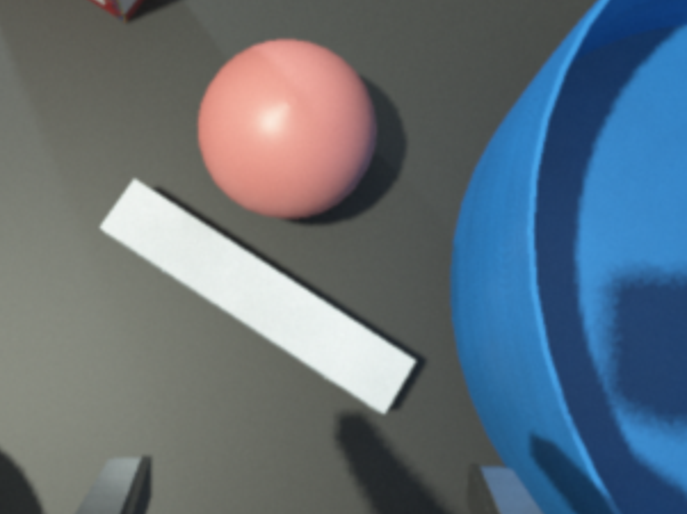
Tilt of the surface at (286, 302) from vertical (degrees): 90
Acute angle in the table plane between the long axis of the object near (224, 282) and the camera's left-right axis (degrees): 32
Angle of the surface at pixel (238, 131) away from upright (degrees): 52
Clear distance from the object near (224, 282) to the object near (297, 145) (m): 0.012
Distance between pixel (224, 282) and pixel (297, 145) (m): 0.054
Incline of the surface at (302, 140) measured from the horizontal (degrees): 24
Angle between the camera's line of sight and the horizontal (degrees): 80
